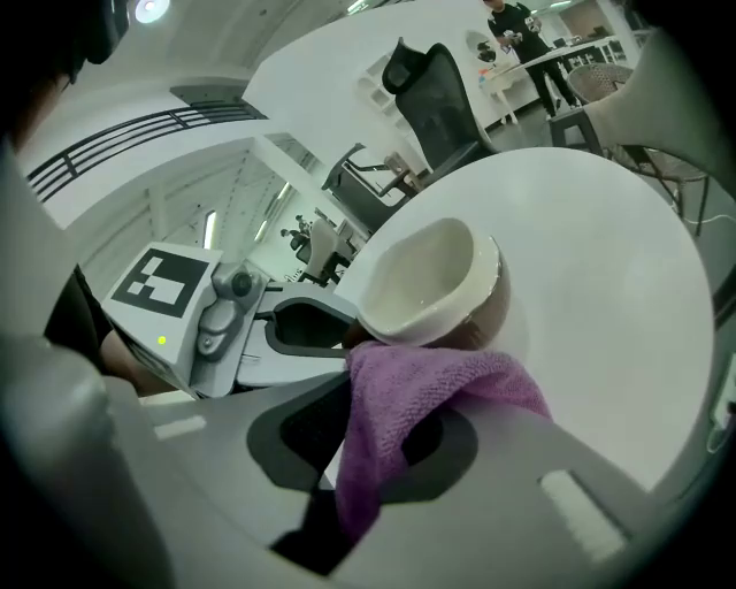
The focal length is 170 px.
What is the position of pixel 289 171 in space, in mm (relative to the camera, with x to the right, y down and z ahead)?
(-1294, -1935, 2441)

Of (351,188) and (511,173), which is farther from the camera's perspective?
(351,188)

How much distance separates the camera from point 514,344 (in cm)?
9.8

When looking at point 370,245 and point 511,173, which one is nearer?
point 511,173

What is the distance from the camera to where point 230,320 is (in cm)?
11.3

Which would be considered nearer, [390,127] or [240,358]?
[240,358]

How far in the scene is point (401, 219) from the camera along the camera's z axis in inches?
14.05

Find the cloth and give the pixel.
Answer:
(429, 388)

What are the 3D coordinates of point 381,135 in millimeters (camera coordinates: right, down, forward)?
(237, -2599, 2390)

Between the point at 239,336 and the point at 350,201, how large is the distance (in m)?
2.39

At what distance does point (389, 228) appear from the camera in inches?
15.00

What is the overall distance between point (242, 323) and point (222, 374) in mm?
43

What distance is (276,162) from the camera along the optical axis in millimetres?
2347

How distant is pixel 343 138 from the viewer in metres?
2.53

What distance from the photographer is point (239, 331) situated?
0.12 m

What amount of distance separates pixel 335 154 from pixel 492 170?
350.9 cm

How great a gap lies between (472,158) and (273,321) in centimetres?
65.2

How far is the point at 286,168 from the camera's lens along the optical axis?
7.895ft
